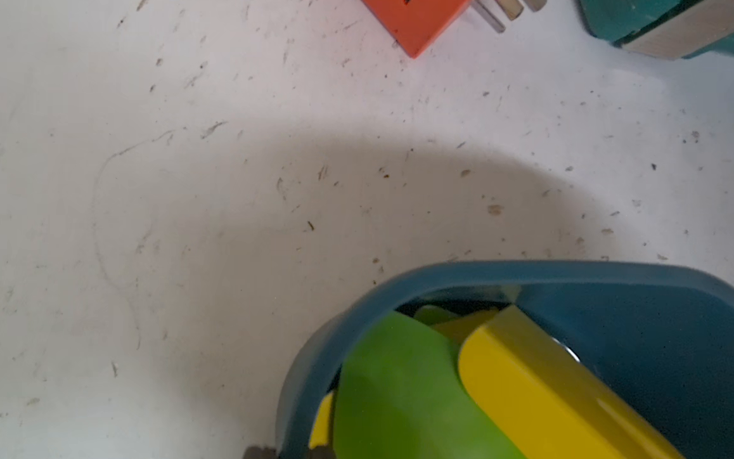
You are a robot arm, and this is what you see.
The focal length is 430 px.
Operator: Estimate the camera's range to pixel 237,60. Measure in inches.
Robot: It's 7 in away.
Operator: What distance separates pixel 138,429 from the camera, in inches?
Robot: Somewhere near 5 in.
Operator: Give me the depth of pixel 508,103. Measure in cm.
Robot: Depth: 21 cm.
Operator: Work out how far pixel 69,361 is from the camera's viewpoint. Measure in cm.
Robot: Roughly 13 cm.
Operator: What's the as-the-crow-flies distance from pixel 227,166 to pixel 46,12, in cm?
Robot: 9 cm or so.
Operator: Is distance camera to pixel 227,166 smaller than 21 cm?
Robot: yes
